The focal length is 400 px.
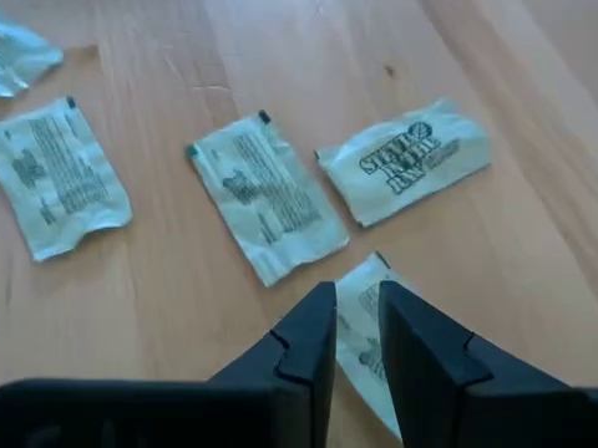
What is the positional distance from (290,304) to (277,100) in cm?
8.0

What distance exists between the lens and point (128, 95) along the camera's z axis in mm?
155

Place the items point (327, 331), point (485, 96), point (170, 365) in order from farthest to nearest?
point (485, 96), point (170, 365), point (327, 331)

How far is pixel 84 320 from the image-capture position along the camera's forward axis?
0.393 feet

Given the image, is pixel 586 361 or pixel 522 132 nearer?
pixel 586 361

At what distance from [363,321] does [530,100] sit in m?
0.116

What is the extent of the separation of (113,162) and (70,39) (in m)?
0.066

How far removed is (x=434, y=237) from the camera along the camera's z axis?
0.134m

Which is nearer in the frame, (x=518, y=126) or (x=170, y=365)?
(x=170, y=365)

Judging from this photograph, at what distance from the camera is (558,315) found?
125mm

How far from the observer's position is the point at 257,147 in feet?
0.477

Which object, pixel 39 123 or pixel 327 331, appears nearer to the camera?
pixel 327 331

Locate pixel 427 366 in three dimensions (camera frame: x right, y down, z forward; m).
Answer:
(0.022, 0.024, 0.068)

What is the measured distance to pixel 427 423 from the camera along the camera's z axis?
0.069 m

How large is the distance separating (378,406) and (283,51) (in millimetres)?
137

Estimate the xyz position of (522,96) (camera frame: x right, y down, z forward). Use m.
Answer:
(0.091, -0.052, 0.162)

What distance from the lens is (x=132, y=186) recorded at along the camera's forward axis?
13.8 cm

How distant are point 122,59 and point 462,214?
0.472ft

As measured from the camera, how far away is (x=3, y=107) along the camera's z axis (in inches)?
5.91

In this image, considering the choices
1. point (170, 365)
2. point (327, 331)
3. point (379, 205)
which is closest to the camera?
point (327, 331)

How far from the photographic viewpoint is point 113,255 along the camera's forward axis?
5.05 inches

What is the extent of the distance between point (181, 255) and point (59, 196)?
0.047 m

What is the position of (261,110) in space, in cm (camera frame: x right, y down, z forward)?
(-1.4, -4.3, 15.3)
